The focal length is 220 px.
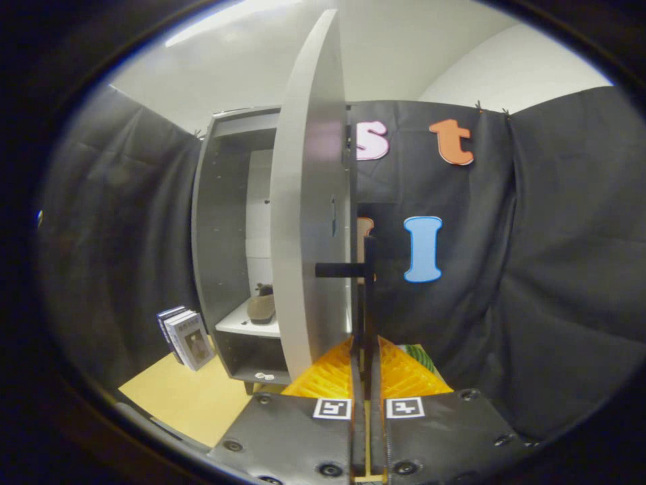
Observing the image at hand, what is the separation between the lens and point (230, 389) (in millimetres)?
546

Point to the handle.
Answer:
[368, 283]

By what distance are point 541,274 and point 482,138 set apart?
0.686m

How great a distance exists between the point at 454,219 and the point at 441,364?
823 mm

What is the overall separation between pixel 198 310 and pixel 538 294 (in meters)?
1.562

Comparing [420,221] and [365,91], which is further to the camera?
[365,91]

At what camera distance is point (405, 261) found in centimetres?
80.9

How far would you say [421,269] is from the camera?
0.796 meters

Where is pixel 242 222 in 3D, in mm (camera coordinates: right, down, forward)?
(-281, -79, 730)

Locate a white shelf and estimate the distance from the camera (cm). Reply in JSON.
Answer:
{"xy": [246, 325], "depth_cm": 51.1}

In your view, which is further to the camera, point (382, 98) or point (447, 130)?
point (382, 98)

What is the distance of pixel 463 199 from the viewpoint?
0.723m

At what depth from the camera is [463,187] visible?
0.718 meters

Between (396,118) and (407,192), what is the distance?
388 mm

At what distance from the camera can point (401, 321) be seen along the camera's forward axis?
0.842 m

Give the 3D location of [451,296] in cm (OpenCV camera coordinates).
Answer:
(51.6, 25.3, 76.7)

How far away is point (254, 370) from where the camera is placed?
1.782ft

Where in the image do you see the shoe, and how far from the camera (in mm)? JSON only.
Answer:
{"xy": [262, 304], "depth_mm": 519}

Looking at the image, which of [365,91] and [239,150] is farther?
[365,91]

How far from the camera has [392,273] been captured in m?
0.828
